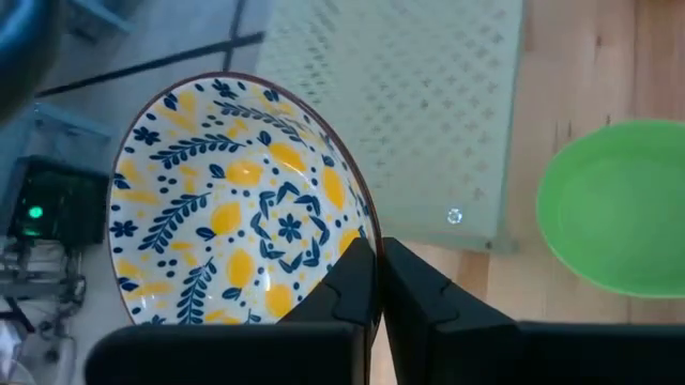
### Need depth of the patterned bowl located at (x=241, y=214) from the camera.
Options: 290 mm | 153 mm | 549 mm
153 mm

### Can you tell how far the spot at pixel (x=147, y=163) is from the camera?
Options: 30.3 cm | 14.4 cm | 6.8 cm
14.4 cm

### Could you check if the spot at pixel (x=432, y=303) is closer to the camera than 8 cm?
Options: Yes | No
Yes

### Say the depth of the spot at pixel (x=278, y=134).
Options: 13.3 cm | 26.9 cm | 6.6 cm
13.3 cm

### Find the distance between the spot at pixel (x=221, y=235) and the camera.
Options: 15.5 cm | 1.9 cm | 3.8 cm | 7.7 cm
15.5 cm

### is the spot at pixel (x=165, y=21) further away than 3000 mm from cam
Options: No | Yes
No

